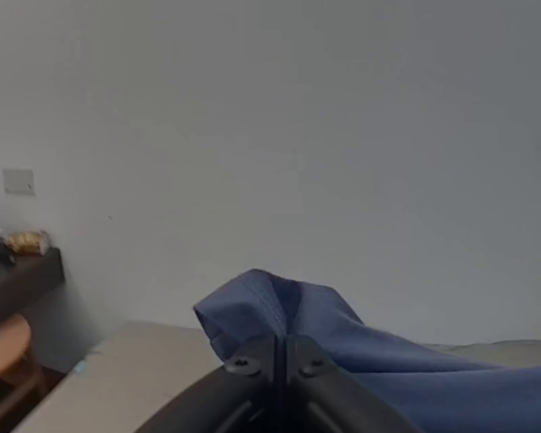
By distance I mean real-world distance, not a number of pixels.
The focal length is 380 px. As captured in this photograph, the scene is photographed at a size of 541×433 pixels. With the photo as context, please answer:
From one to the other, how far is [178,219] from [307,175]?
43.3 cm

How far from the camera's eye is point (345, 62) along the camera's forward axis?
988 mm

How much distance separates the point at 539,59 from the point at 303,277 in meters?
0.975

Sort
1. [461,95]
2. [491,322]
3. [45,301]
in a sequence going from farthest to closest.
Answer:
[45,301] > [491,322] > [461,95]

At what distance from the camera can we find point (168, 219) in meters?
1.215

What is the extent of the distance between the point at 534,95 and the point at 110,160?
4.403 ft

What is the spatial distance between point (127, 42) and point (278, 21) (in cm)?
49.0

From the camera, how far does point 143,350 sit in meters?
1.176

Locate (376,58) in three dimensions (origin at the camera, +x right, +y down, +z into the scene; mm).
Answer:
(293, -430, 970)

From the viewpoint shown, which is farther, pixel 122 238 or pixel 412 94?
pixel 122 238

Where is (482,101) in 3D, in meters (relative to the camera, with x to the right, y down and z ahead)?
(0.598, -0.313, 0.942)

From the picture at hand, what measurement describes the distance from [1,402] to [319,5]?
1.546 m

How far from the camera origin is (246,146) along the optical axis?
1.103m

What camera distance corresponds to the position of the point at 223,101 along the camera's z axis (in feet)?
3.543

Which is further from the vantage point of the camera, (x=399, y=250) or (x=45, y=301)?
(x=45, y=301)

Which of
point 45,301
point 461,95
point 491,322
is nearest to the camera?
point 461,95

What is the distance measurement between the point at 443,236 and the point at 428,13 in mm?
647

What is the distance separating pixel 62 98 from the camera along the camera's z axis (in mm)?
1177

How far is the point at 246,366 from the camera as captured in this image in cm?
9.4

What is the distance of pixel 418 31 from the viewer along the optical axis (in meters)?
0.926

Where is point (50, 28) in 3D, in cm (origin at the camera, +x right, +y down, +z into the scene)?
(-79.6, -64.8, 111.7)

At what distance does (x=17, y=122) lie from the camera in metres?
1.241
